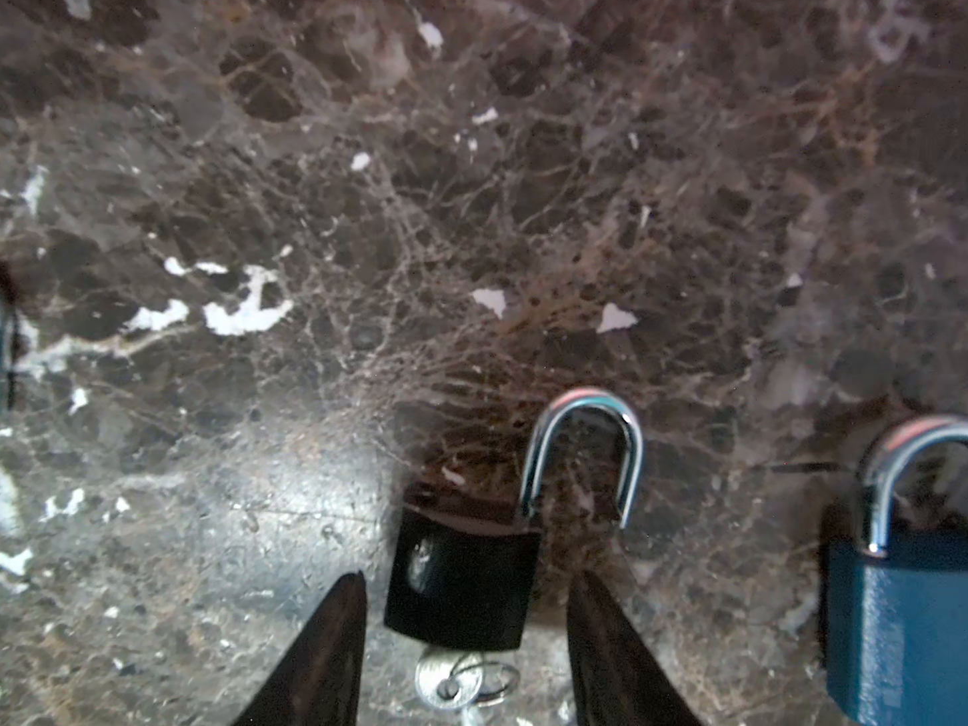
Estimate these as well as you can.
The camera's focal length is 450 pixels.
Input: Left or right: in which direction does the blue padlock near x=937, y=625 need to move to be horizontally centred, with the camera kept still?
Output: left
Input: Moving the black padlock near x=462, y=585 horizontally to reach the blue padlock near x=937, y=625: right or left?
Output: right
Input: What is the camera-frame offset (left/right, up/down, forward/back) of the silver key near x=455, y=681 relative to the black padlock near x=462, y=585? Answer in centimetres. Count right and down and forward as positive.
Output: [-0.2, +3.0, +1.5]
